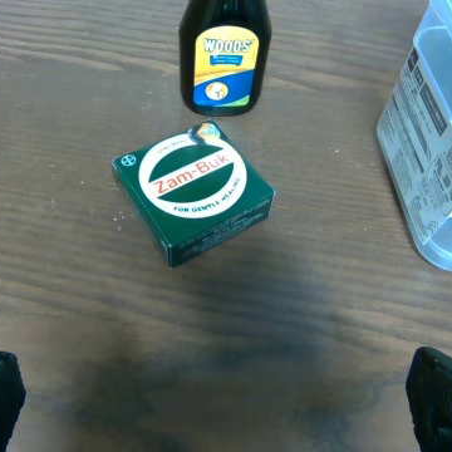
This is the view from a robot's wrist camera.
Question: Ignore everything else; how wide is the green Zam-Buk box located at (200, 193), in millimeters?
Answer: 63 mm

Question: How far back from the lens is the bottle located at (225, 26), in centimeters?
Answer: 21.9 cm

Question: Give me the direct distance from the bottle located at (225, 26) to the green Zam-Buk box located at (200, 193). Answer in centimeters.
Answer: 9.2 cm

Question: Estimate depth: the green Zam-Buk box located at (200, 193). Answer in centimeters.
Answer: 20.9 cm

